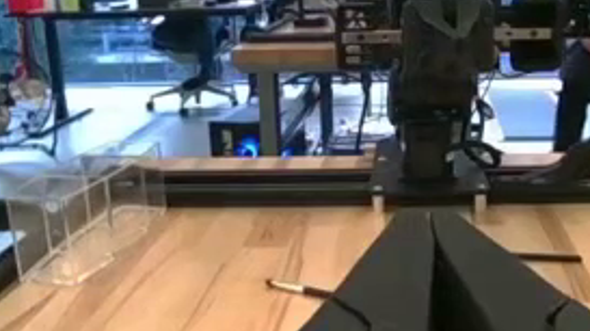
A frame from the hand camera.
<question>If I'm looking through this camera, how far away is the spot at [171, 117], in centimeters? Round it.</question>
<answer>434 centimeters.</answer>
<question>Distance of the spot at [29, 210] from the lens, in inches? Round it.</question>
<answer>25 inches.</answer>
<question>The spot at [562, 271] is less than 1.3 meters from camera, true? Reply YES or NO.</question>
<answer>YES.</answer>
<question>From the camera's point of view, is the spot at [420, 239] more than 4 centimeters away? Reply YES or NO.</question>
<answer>YES.</answer>
